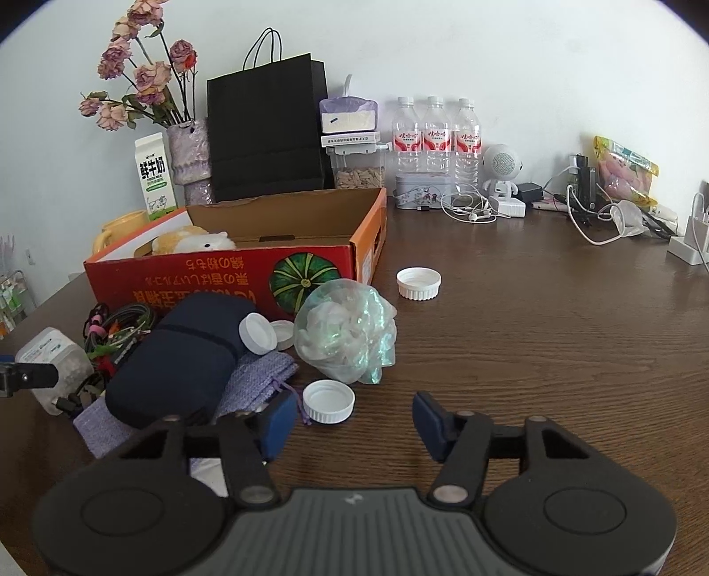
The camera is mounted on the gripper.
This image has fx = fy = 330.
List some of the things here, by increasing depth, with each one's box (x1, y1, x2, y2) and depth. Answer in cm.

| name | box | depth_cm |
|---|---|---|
| white plastic cap | [303, 380, 355, 424] | 18.9 |
| purple cloth | [74, 351, 297, 458] | 19.7 |
| white plastic cap | [239, 312, 277, 355] | 22.1 |
| white plastic cap | [271, 320, 294, 351] | 25.6 |
| white plastic cap | [397, 267, 442, 301] | 31.3 |
| plush toy | [152, 226, 235, 255] | 36.5 |
| red cardboard box | [84, 188, 386, 320] | 44.9 |
| black paper bag | [207, 54, 334, 201] | 56.3 |
| clear water bottle | [454, 98, 482, 191] | 56.6 |
| white small fan | [483, 144, 522, 198] | 57.2 |
| clear water bottle | [423, 96, 452, 173] | 58.1 |
| flower vase | [167, 119, 215, 205] | 58.4 |
| clear plastic container | [327, 143, 391, 189] | 58.6 |
| white milk carton | [135, 133, 177, 221] | 58.7 |
| clear water bottle | [392, 97, 421, 172] | 59.4 |

